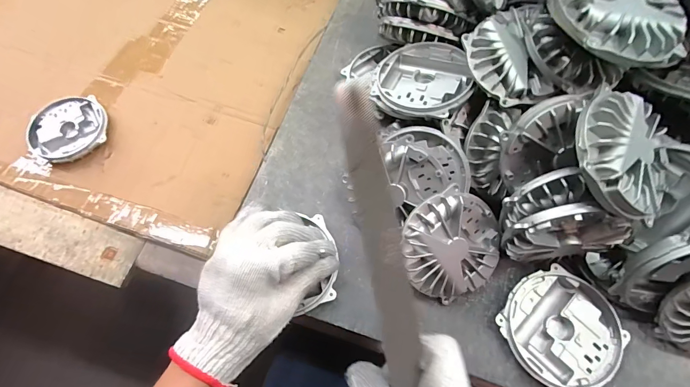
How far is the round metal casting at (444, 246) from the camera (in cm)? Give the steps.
Opposite edges: (448, 187), (448, 304)
Actual size ≈ 11.8 cm
Size in pixels = 304 − 187 = 117 px
Focal length ≈ 360 px
Distance from the camera = focal length × actual size ÷ size in pixels = 360 × 11.8 ÷ 117 = 36.3 cm
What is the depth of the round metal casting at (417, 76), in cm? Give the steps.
Opposite edges: (374, 84), (475, 84)
Actual size ≈ 11.6 cm
Size in pixels = 475 − 374 = 101 px
Distance from the camera = focal length × actual size ÷ size in pixels = 360 × 11.6 ÷ 101 = 41.3 cm
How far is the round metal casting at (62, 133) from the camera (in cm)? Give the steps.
Opposite edges: (26, 129), (107, 129)
Actual size ≈ 12.2 cm
Size in pixels = 107 − 26 = 81 px
Distance from the camera = focal length × actual size ÷ size in pixels = 360 × 12.2 ÷ 81 = 54.2 cm
